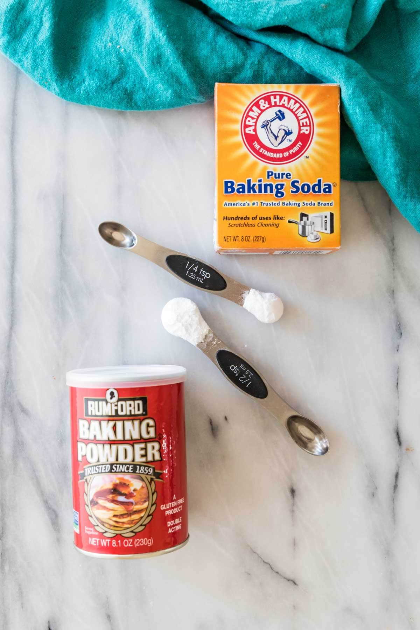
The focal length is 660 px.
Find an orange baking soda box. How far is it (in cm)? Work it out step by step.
Position in the image: (277, 169)
Edge pixels: (277, 85), (277, 253)
Span in pixels = 253 - 85 = 168 px
Physical span ≈ 10.5 cm
Distance = focal length * physical span / span in pixels = 660 * 10.5 / 168 = 41.2 cm
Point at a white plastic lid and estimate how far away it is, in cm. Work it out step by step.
Position in the image: (126, 375)
Edge pixels: (65, 378), (185, 373)
Span in pixels = sqrt((185 - 65)^2 + (378 - 373)^2) = 120 px
Physical span ≈ 6.8 cm
Distance = focal length * physical span / span in pixels = 660 * 6.8 / 120 = 37.4 cm
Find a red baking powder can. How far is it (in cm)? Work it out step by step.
Position in the image: (128, 460)
Edge pixels: (126, 365), (130, 556)
Span in pixels = sqrt((130 - 126)^2 + (556 - 365)^2) = 191 px
Physical span ≈ 10.8 cm
Distance = focal length * physical span / span in pixels = 660 * 10.8 / 191 = 37.3 cm
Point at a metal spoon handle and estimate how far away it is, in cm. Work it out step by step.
Position in the image: (191, 271)
Edge pixels: (135, 244), (242, 295)
Span in pixels = sqrt((242 - 135)^2 + (295 - 244)^2) = 119 px
Physical span ≈ 7.7 cm
Distance = focal length * physical span / span in pixels = 660 * 7.7 / 119 = 42.7 cm
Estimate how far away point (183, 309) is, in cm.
42.9
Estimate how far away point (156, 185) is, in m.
0.445
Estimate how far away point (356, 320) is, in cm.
44.6
